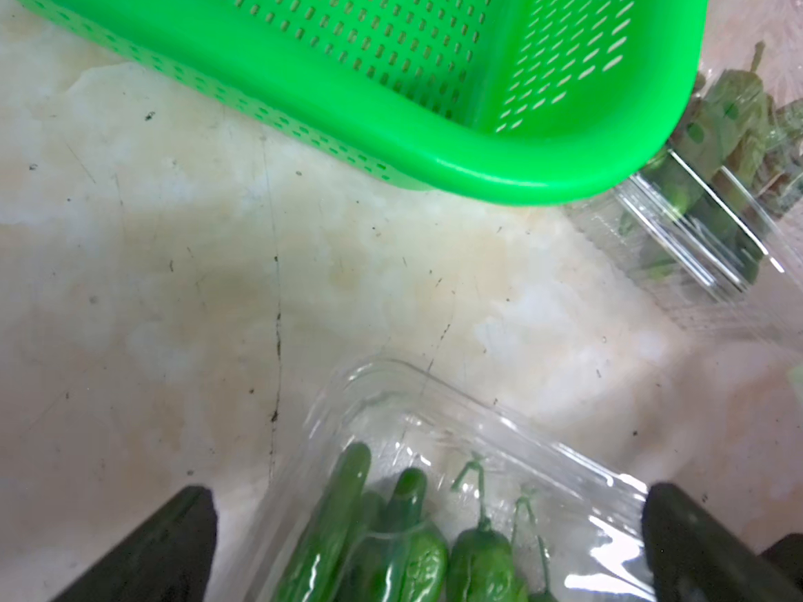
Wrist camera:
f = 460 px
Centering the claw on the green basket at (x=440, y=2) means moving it 9 millimeters right and 85 millimeters up.
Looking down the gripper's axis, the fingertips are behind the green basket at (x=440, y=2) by 189 millimeters.
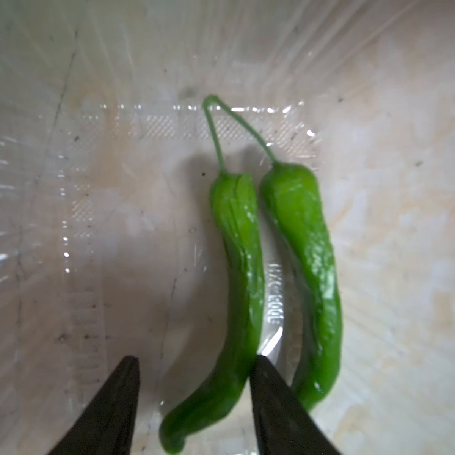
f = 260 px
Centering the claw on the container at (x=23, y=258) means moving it 62 millimeters left and 35 millimeters up.
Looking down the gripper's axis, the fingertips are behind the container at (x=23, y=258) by 17 millimeters.
